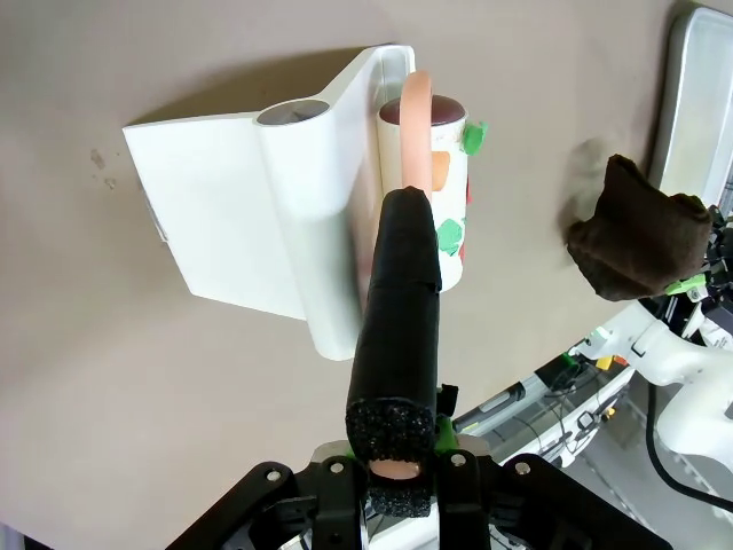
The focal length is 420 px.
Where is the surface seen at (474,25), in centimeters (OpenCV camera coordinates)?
(6.3, -14.9, 20.5)

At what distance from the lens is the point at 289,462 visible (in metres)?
0.383

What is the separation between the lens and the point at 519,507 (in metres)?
0.089

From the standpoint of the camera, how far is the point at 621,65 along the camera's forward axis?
0.900 feet

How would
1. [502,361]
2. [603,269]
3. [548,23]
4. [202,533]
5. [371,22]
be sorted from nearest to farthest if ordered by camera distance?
[202,533] → [371,22] → [548,23] → [603,269] → [502,361]

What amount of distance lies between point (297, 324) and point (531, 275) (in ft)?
0.768

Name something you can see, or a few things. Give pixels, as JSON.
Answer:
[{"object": "roller", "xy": [441, 183]}]

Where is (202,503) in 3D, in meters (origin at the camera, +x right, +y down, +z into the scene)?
(-0.170, 0.230, 0.364)

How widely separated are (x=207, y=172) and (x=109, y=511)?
36.5 centimetres

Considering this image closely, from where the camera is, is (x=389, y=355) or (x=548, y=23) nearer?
(x=389, y=355)

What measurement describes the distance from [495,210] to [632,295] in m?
0.161

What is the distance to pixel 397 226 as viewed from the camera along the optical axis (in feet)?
0.419

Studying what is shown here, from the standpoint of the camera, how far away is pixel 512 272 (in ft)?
1.187

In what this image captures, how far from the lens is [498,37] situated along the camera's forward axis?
0.710ft

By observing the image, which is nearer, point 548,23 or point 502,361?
point 548,23

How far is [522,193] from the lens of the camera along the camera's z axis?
0.307m

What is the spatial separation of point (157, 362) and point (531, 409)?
0.987m

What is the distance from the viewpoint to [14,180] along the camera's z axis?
14.2cm
